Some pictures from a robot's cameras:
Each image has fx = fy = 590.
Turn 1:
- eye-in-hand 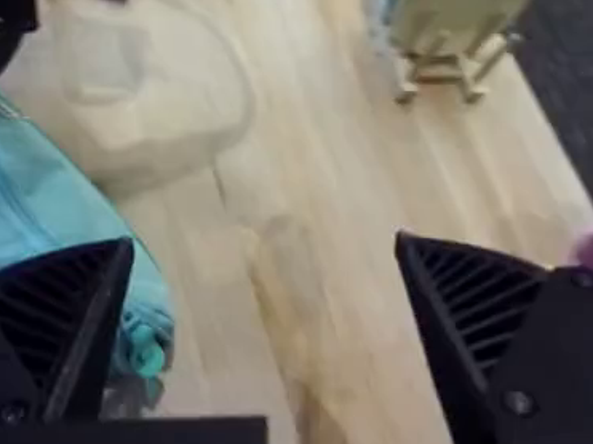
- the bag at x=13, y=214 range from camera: 28.1 cm.
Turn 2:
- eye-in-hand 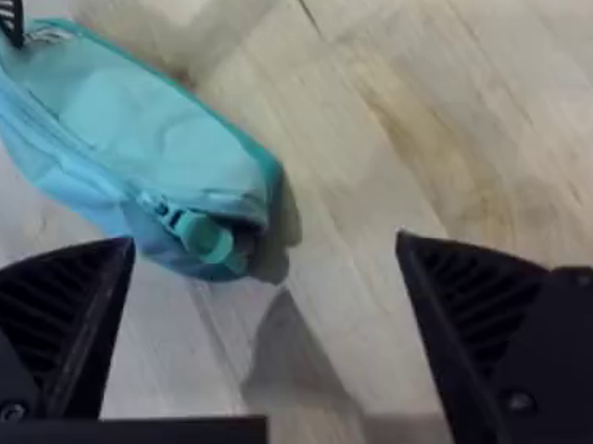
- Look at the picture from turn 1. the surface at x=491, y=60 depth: 49.0 cm.
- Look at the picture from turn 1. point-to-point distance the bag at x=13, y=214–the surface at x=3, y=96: 13.6 cm.
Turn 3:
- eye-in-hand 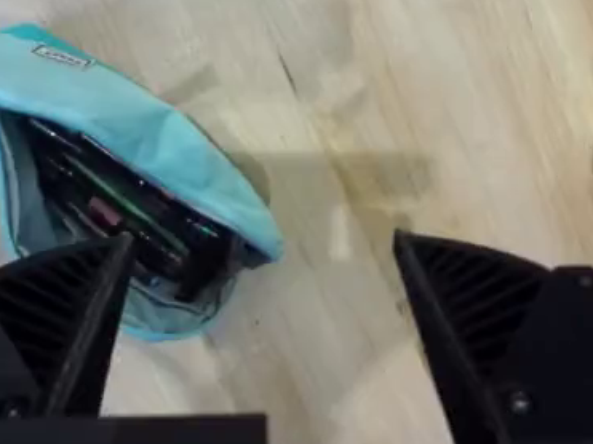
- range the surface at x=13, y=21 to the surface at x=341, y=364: 33.1 cm.
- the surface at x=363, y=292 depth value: 43.2 cm.
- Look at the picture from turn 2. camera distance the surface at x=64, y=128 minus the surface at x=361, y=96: -4.1 cm.
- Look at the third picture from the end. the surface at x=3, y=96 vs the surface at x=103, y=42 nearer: The surface at x=3, y=96.
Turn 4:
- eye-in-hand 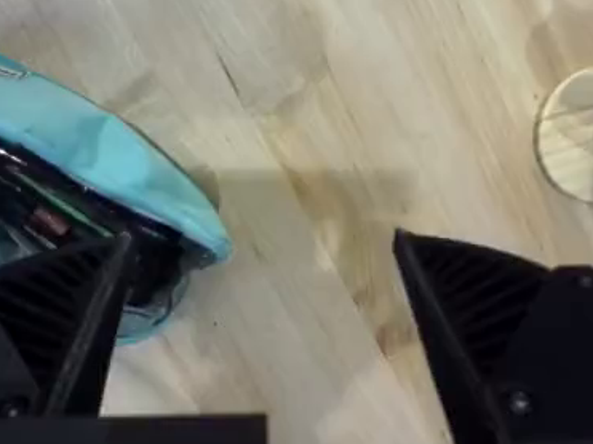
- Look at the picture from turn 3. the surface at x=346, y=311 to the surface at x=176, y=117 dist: 19.1 cm.
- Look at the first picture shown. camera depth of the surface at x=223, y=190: 41.8 cm.
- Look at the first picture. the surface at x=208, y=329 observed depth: 37.7 cm.
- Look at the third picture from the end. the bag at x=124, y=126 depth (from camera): 27.6 cm.
